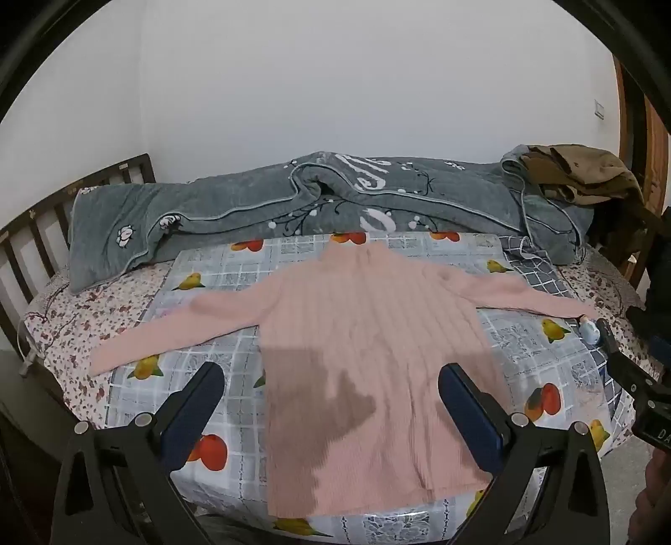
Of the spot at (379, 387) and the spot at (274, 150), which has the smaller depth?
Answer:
That would be the spot at (379, 387).
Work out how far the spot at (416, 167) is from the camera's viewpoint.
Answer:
The camera is 0.733 metres from the spot at (416, 167).
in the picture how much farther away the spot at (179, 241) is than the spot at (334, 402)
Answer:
Around 0.323 metres deeper.
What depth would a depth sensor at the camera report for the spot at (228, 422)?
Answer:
The depth is 0.292 metres.
